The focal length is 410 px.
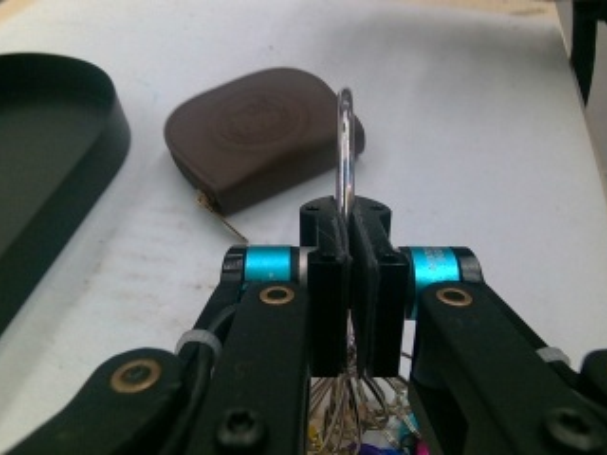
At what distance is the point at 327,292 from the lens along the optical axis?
85 millimetres

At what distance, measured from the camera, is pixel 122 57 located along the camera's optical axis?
34.2 cm

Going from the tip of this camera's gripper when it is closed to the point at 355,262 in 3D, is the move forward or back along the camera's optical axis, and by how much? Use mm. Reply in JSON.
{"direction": "back", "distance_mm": 20}

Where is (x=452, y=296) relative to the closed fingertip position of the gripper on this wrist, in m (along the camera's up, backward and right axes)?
(-0.007, 0.037, 0.017)

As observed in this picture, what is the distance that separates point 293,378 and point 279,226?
0.561 feet

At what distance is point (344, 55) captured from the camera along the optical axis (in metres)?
0.342

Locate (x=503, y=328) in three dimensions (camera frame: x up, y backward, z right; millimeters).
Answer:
(-16, -66, 32)

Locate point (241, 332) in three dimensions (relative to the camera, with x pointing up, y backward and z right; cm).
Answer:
(-1.7, -6.6, -1.0)

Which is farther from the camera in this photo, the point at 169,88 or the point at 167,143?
the point at 169,88

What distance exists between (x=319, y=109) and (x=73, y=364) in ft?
0.603

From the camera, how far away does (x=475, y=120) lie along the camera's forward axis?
0.936ft

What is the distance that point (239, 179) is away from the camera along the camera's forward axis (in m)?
0.214

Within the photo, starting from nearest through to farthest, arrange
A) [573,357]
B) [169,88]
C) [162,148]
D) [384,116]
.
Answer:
1. [573,357]
2. [162,148]
3. [384,116]
4. [169,88]

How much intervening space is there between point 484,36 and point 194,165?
0.296 metres

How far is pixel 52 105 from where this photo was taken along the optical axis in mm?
292

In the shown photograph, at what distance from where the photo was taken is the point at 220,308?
0.264 ft

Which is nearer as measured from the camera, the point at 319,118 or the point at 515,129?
the point at 319,118

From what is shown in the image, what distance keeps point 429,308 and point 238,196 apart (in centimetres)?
15.9

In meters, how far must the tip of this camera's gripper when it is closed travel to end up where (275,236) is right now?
0.111

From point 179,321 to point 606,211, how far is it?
239mm

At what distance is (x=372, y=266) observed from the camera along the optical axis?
0.082 metres

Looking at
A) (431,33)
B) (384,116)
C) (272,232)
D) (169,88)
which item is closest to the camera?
(272,232)

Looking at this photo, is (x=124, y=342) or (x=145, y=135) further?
(x=145, y=135)

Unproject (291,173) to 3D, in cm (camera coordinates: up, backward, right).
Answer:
(3.1, -23.2, -0.7)

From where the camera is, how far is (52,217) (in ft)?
0.670

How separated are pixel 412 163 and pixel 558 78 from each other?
165 millimetres

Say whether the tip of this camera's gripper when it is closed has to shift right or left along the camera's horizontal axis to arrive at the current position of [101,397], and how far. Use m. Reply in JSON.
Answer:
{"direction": "left", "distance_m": 0.038}
